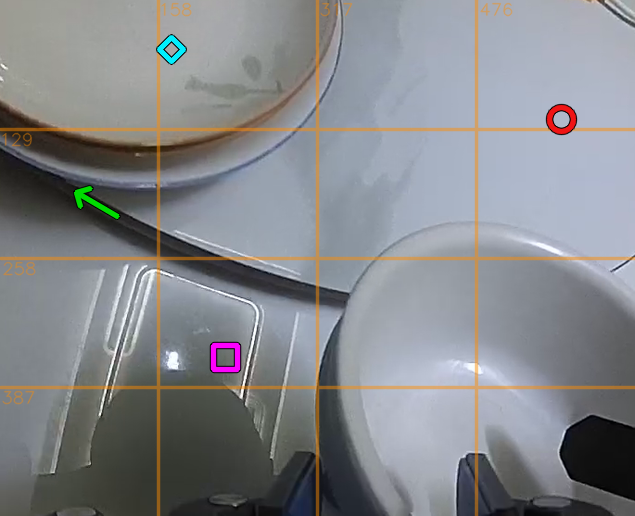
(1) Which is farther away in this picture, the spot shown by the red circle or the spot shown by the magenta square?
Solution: The spot shown by the red circle.
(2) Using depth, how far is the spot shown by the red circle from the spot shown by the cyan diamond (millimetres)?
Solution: Around 279 mm.
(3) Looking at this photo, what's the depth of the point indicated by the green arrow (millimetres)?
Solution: Around 287 mm.
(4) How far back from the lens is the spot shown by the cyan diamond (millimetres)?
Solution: Around 296 mm.
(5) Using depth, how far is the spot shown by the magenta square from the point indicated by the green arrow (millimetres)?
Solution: Around 101 mm.
